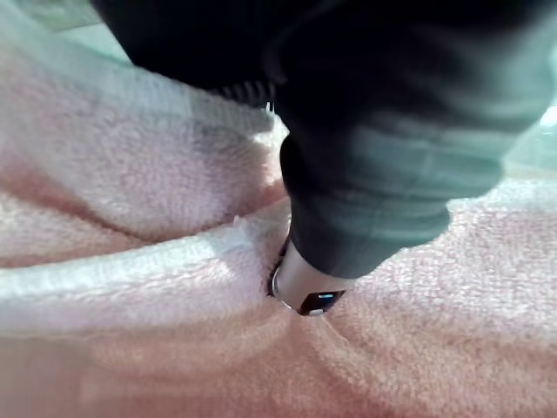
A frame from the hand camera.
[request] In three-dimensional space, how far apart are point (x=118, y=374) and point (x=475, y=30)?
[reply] 16.7 centimetres.
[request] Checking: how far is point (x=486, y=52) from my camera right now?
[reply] 3.6 centimetres.
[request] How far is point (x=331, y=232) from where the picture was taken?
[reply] 8.4 centimetres.
